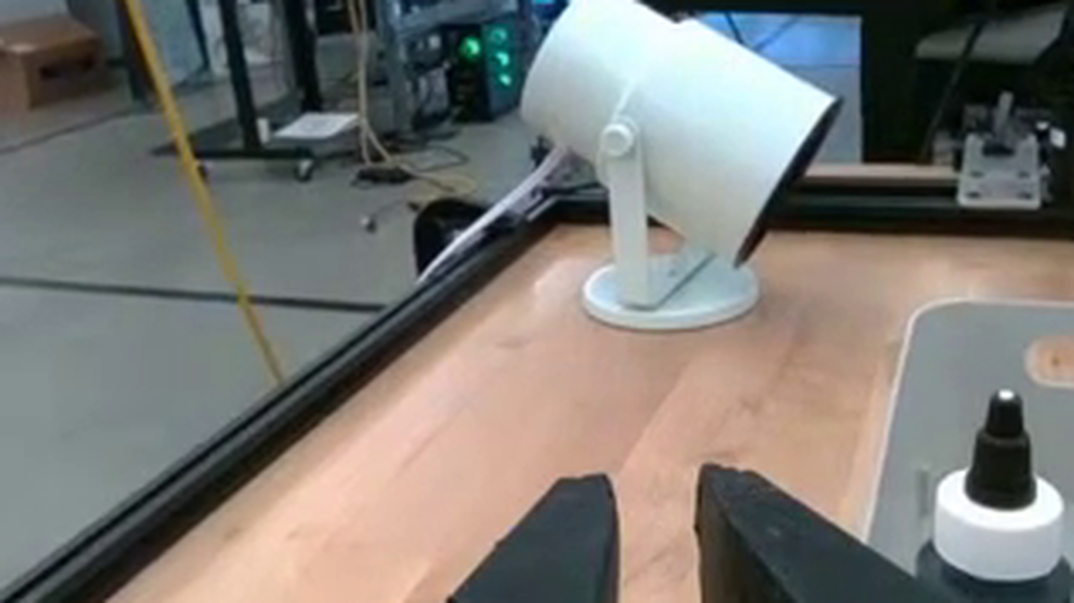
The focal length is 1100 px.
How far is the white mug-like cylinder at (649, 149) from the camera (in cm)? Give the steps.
Actual size ≈ 17.6 cm
Edge pixels: (583, 306), (703, 25)
Size in the image = sqrt((703 - 583)^2 + (306 - 25)^2) = 306 px
Depth = focal length * actual size / size in the image = 1100 * 17.6 / 306 = 63.3 cm
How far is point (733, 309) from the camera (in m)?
0.63
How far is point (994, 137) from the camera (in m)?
0.82
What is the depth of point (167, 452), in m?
2.25
